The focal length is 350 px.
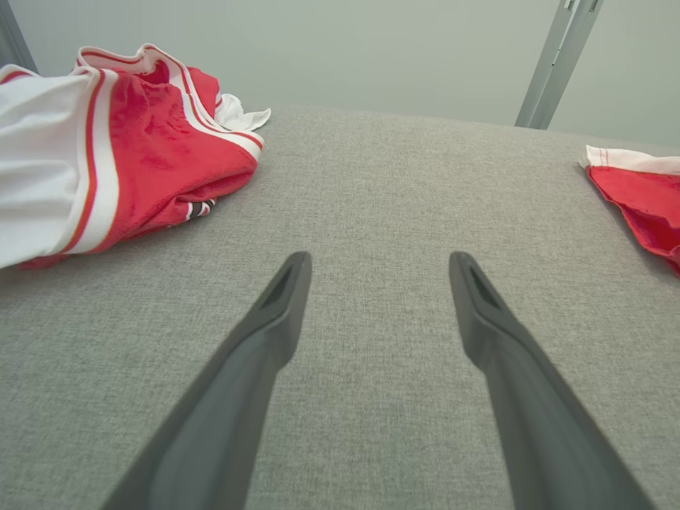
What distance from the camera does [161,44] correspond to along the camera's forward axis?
640mm

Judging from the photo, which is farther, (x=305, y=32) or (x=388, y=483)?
(x=305, y=32)

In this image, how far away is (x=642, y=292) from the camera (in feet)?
0.637

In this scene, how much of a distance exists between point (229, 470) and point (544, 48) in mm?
790

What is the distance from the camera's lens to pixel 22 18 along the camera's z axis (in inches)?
24.19

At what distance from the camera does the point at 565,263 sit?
0.209m

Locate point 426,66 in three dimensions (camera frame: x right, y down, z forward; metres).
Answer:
(0.164, -0.361, 0.635)

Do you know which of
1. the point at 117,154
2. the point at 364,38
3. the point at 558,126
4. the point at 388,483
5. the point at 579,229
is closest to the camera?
the point at 388,483

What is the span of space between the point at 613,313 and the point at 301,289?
19.1 centimetres

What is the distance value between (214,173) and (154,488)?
0.195 meters

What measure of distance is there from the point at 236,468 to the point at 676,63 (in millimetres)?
949

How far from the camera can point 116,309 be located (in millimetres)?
183

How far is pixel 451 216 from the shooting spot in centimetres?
23.9

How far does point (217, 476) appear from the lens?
0.060m

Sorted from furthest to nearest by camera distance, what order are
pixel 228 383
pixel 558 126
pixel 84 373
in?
1. pixel 558 126
2. pixel 84 373
3. pixel 228 383

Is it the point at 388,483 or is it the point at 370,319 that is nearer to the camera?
the point at 388,483

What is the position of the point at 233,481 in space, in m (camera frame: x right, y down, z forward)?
(-0.019, 0.041, 0.064)

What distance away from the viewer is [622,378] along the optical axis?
159 millimetres

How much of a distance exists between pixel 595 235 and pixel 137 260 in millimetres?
299

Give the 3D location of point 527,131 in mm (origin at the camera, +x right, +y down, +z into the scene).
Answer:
(218, -144, 379)

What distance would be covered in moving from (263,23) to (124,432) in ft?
2.205

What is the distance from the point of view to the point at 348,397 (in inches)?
6.08

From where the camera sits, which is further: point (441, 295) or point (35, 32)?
point (35, 32)
